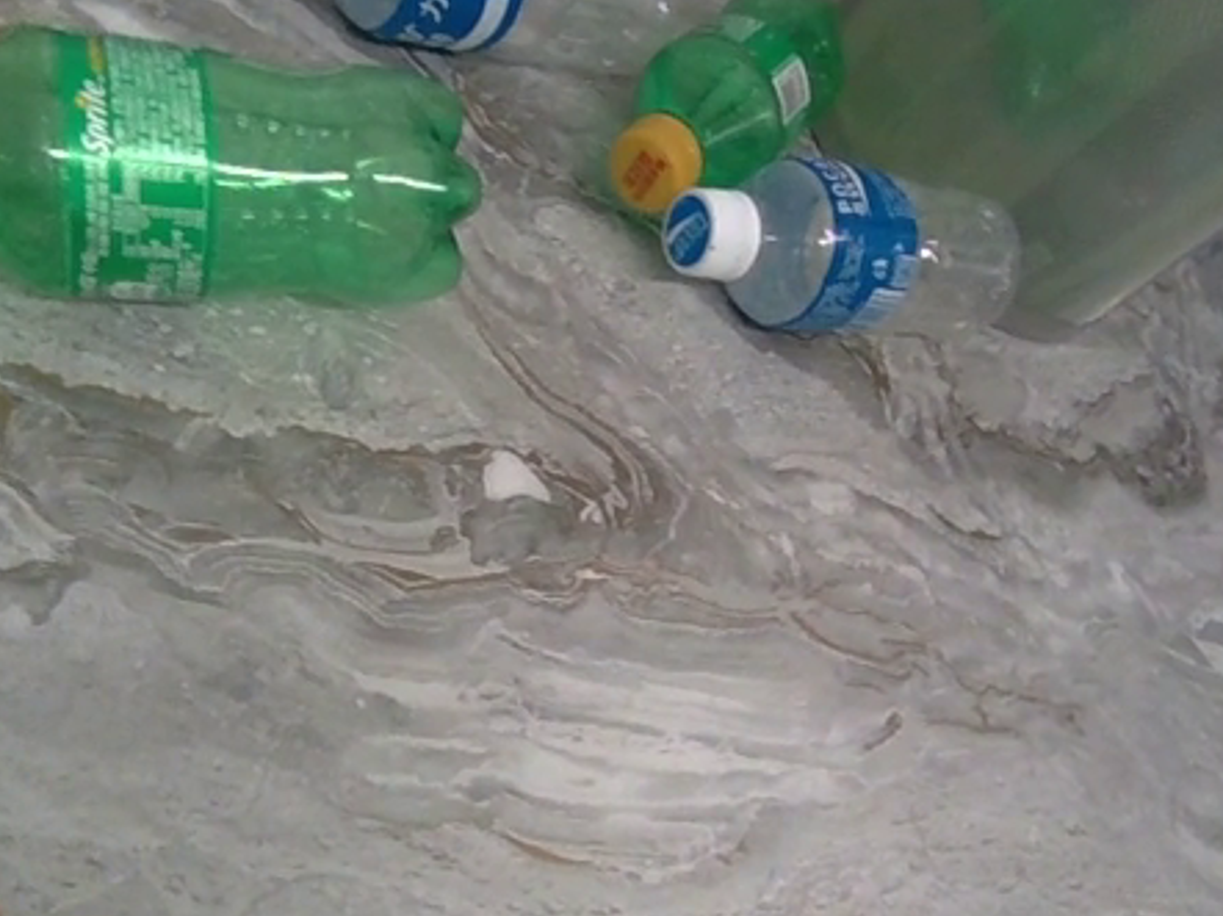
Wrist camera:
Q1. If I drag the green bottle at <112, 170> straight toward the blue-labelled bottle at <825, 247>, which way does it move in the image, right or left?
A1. Right.

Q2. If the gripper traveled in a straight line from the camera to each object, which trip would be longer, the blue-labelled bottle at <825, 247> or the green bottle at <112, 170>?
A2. The blue-labelled bottle.

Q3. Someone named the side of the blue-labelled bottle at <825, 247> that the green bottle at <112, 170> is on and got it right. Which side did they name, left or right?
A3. Left.

